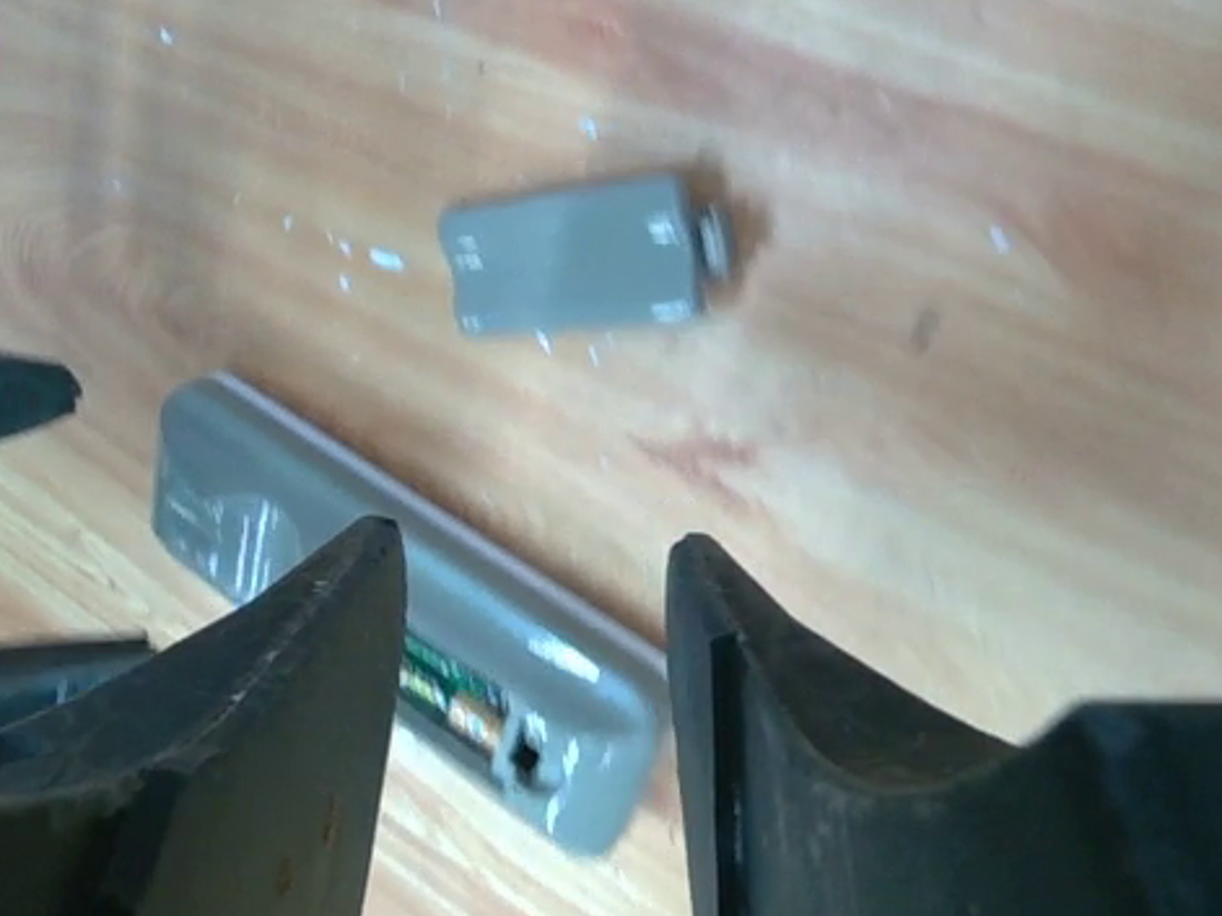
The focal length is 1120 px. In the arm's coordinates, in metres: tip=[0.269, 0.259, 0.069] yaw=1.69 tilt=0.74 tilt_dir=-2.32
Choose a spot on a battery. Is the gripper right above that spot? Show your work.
Battery: pixel (598, 253)
Going straight down, the gripper lands at: (706, 427)
Gap right in the image: about -0.017 m
Gap up in the image: about 0.030 m
Image right, in the arm's axes = (cos(yaw), sin(yaw)) = (cos(1.69), sin(1.69)) = (-0.119, 0.993)
Image up, in the arm's axes = (-sin(yaw), cos(yaw)) = (-0.993, -0.119)
Move = gap right * image right + gap up * image up = -0.017 * (-0.119, 0.993) + 0.030 * (-0.993, -0.119) = (-0.028, -0.020) m
Target = tip + move = (0.269, 0.259) + (-0.028, -0.020) = (0.241, 0.239) m
Length of the move = sqrt((-0.028)^2 + (-0.020)^2) = 0.034 m
Lined up (within 0.02 m)? 0.034 >= 0.02, so no
